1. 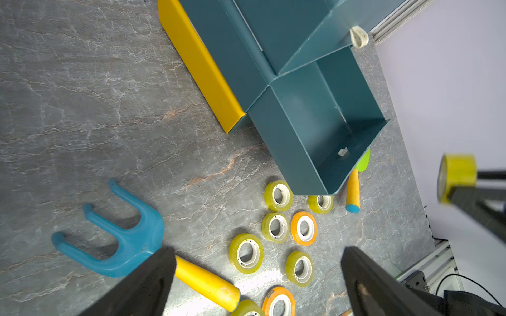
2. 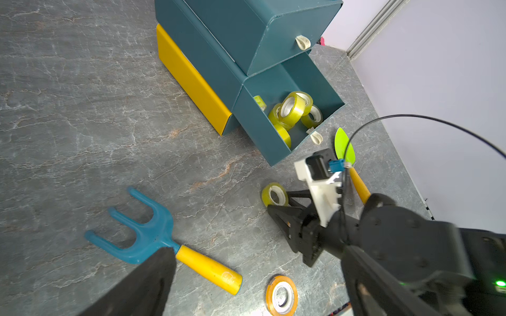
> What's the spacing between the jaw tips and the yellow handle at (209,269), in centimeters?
roughly 19.3 centimeters
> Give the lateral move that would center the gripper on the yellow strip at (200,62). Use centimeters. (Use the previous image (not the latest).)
left by 7.5 centimeters
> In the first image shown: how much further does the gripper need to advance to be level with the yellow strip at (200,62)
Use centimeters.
roughly 20.9 centimeters
